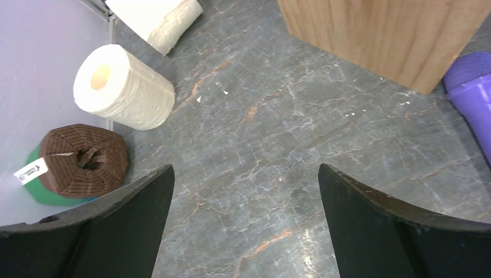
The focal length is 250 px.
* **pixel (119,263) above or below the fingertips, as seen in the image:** below
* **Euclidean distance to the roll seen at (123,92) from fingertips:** 0.256 m
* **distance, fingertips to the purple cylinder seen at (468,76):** 0.241 m
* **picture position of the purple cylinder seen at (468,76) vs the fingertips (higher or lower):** higher
